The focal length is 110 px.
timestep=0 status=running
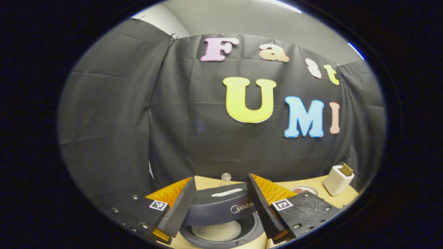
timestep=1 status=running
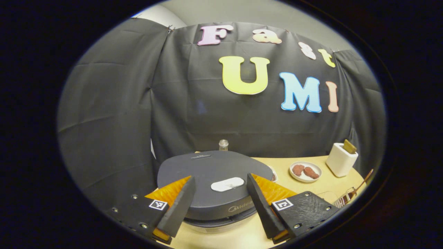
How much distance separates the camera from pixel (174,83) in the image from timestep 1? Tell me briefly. That's 0.729 m.
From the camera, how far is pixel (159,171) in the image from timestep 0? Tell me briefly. 0.758 m from the camera.
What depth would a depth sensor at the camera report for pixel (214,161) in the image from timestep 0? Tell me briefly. Close to 0.708 m.
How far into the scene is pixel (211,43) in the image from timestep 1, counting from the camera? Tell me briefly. Its depth is about 0.664 m.
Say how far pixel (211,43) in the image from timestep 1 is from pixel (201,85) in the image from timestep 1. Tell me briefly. Approximately 0.447 m.
